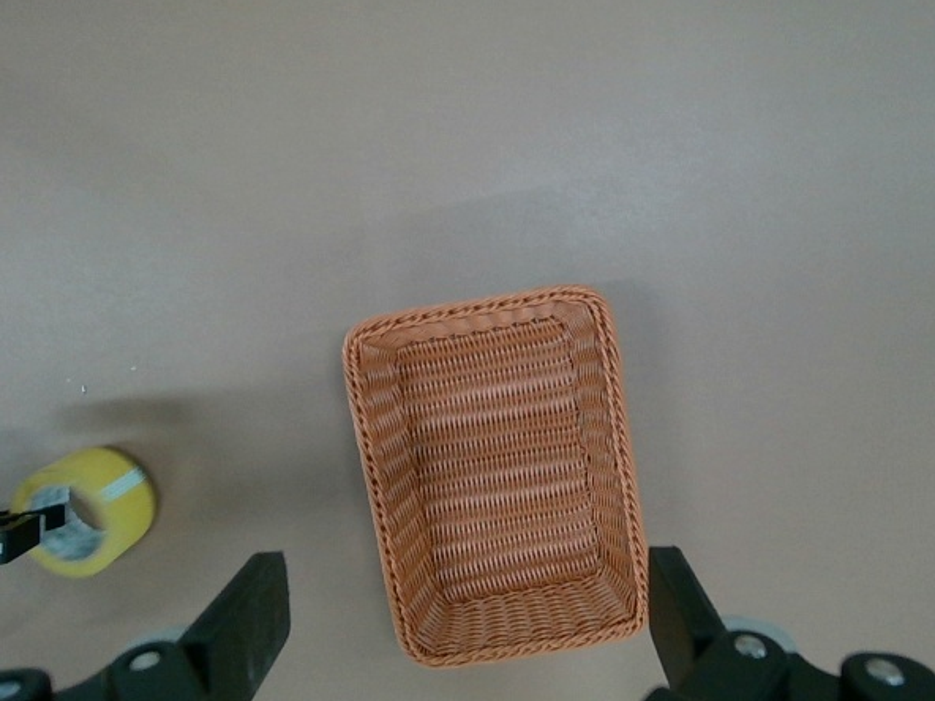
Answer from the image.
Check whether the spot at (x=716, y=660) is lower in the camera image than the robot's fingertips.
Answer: yes
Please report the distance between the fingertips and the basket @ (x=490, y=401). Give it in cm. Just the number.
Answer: 43.9
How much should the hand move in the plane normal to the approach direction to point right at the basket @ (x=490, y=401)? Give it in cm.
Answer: left 0.4, down 5.4
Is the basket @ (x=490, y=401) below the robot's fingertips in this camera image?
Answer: no
